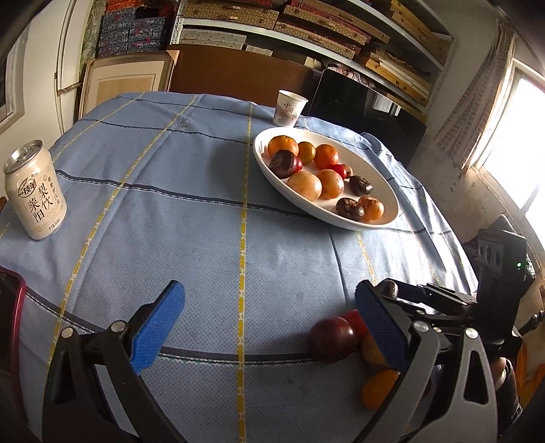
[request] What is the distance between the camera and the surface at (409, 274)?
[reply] The camera is 10.0in from the surface at (409, 274).
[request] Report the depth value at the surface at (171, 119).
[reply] Roughly 13.9in.
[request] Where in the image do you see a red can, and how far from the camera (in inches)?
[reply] I can't find the red can in this picture.
